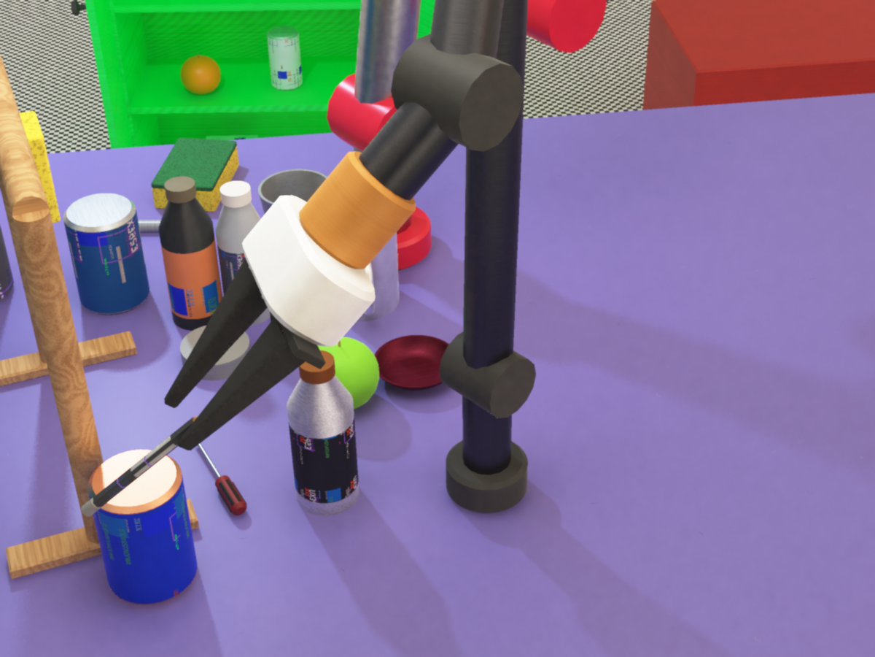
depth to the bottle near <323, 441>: 1.2 m
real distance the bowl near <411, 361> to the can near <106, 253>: 0.3 m
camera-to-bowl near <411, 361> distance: 1.4 m
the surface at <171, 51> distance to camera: 3.1 m
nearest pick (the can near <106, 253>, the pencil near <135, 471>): the pencil
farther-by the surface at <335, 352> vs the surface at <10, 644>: 0.2 m
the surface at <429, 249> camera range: 1.5 m
